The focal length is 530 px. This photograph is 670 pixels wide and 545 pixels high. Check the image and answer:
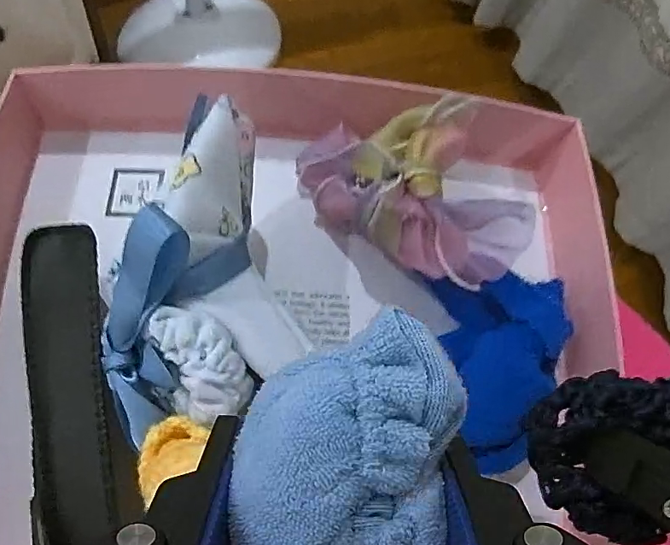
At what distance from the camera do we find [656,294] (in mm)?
1162

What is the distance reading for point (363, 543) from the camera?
8.4cm

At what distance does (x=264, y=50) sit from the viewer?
111.8cm

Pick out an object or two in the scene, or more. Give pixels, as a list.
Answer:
- headband (59, 381)

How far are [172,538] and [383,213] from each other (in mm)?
184

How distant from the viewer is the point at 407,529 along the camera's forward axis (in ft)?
0.278

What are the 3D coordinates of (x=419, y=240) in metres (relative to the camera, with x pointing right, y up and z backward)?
(0.038, 0.014, -0.239)

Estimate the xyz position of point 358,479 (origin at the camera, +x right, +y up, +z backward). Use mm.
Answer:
(4, -35, -85)

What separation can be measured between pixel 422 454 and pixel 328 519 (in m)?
0.019

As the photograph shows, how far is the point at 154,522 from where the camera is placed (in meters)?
0.075

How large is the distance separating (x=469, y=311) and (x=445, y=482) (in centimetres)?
17.5

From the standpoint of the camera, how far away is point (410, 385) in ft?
0.300

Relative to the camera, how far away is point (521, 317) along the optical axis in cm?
25.2

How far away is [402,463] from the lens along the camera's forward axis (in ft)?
0.283
